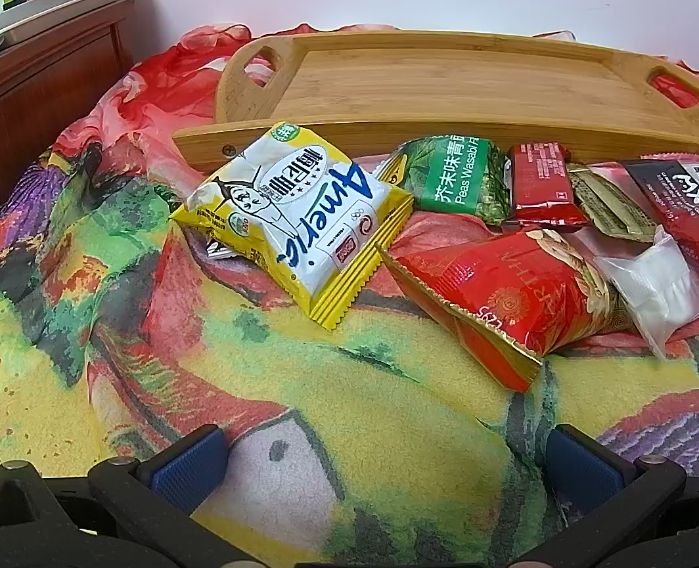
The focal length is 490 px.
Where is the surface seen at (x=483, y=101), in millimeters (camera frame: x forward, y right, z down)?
(314, 90, -127)

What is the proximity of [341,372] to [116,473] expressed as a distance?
0.090 metres

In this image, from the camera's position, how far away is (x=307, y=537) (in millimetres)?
129

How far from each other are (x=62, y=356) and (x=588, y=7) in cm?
76.8

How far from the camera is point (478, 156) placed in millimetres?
218

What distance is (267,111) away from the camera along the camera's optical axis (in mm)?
306

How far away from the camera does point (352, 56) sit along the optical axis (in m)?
0.424

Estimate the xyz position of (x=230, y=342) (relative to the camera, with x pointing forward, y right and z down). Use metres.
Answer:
(0.179, -0.044, 0.021)

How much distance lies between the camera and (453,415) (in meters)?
0.150

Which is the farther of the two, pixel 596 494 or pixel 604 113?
pixel 604 113

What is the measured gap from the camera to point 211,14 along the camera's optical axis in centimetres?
63.9

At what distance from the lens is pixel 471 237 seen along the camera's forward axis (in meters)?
0.207

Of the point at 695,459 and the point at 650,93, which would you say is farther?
the point at 650,93

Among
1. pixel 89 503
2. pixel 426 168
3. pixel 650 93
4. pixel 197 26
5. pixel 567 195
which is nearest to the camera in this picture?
pixel 89 503

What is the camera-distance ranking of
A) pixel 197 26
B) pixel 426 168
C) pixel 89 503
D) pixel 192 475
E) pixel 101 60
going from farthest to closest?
pixel 197 26, pixel 101 60, pixel 426 168, pixel 192 475, pixel 89 503

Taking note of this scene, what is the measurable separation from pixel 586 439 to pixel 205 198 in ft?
0.530

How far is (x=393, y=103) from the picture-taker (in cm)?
31.2

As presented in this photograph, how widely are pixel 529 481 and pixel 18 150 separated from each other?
1.626 ft

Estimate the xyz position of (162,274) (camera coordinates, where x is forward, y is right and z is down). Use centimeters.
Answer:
(20.6, -8.3, -0.5)

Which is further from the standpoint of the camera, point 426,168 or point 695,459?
point 426,168

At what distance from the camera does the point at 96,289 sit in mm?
209

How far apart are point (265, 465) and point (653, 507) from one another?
0.113 meters

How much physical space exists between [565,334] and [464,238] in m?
0.074
